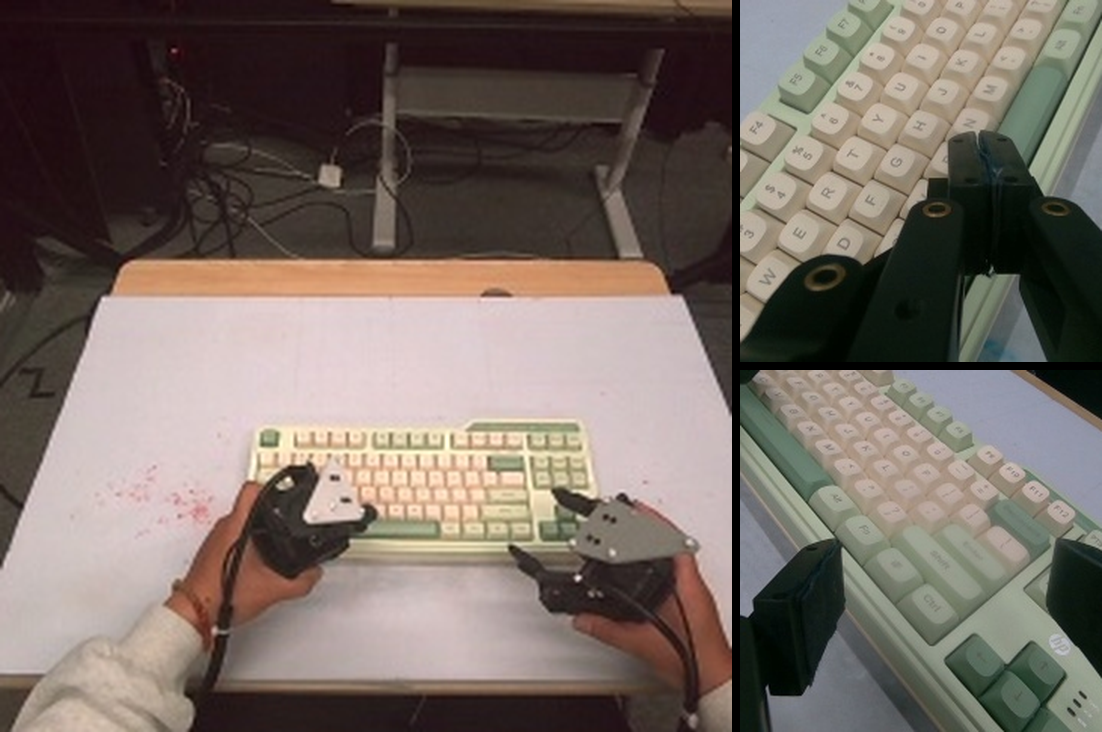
distant one of pixel x=935, y=109, pixel x=1056, y=299: Pixel x=935, y=109.
camera range to the space bar at x=1036, y=103: 13.3 cm.
pixel x=789, y=113-pixel x=944, y=109 closer to camera: Pixel x=944, y=109.
line length pixel x=944, y=109 to the space bar at x=1036, y=103: 3.9 cm.
camera depth of pixel x=1067, y=169: 14.6 cm.
